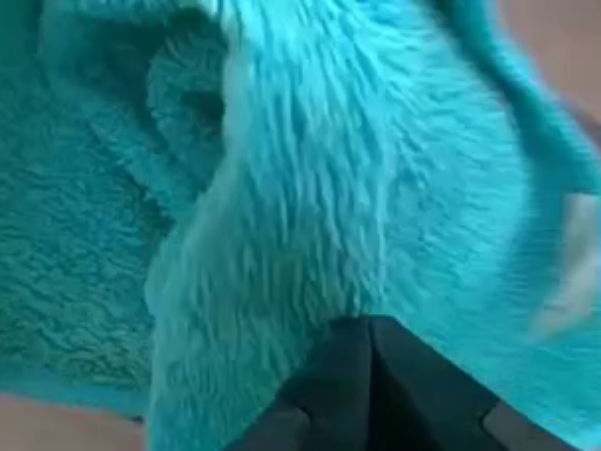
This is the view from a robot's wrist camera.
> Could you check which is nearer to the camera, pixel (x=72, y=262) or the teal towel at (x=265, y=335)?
teal towel at (x=265, y=335)
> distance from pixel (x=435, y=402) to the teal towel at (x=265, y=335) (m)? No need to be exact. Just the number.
0.04
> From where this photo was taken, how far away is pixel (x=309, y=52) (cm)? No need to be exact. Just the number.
10
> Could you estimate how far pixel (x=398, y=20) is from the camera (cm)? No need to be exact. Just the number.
12
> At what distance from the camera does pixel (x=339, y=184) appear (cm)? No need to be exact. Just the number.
10
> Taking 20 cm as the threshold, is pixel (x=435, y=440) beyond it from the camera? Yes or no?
no
